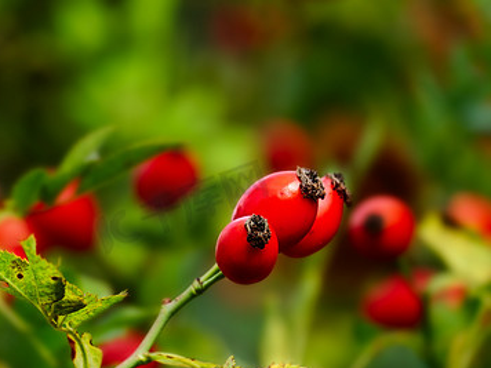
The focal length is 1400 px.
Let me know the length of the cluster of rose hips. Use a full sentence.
Lengthwise, the cluster of rose hips comes in at around 0.026 m.
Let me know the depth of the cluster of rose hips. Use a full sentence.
Relative to the camera, the cluster of rose hips sits at a depth of 0.235 m.
